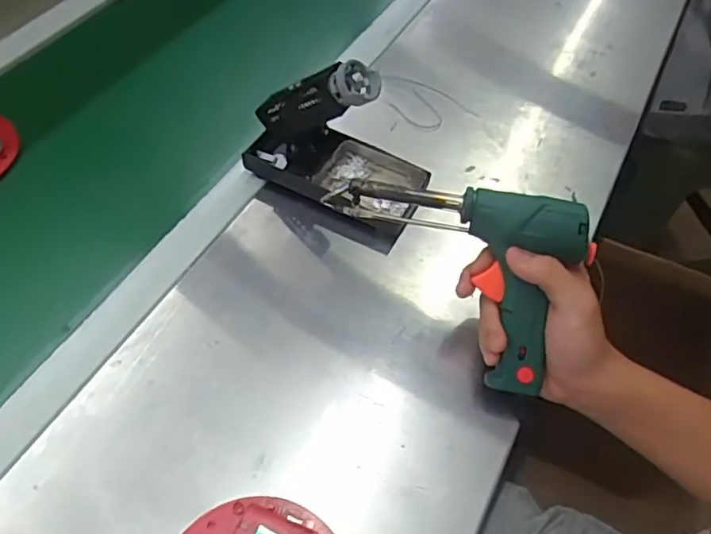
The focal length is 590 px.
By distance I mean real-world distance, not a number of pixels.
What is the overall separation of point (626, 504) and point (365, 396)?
94.3cm

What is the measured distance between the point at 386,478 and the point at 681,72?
2.967 feet

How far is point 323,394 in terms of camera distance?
448 mm

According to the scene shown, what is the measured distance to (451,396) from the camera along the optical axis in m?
0.455

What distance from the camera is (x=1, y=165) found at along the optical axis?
571mm

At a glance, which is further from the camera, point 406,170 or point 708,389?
point 708,389

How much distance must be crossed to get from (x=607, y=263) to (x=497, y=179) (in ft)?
1.803

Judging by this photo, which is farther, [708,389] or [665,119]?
[708,389]

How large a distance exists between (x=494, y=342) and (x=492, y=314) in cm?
2.2

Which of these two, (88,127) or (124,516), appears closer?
(124,516)

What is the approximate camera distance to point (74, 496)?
39.2cm

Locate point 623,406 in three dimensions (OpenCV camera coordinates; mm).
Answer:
(193, 100, 424)

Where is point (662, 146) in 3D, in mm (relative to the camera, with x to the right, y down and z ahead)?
(551, -216, 1054)

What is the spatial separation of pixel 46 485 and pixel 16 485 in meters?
0.019

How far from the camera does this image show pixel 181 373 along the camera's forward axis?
447mm

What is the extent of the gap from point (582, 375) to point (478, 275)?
0.100 metres

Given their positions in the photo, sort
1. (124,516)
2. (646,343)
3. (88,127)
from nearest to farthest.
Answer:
(124,516)
(88,127)
(646,343)

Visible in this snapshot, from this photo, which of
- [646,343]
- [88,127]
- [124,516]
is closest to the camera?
[124,516]

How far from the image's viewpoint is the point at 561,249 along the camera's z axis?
0.413 m

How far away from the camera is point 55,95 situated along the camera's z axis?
0.915 metres

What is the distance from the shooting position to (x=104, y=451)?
1.344 feet

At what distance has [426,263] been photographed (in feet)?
1.740

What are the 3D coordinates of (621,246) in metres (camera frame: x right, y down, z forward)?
(0.461, -0.035, 1.016)
